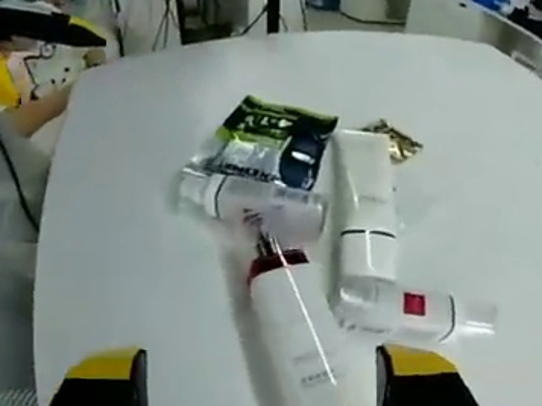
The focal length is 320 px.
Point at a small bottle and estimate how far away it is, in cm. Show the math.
Position in the image: (289, 215)
Edge pixels: (180, 190), (322, 225)
Span in the image = sqrt((322 - 180)^2 + (225 - 190)^2) = 146 px
Actual span: about 11.6 cm
Distance from the camera = focal length * actual span / span in the image = 320 * 11.6 / 146 = 25.4 cm
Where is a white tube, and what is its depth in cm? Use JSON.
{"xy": [366, 239], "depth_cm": 21.4}
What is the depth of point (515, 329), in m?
0.185
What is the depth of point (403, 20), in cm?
299.1
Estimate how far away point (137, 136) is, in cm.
34.5
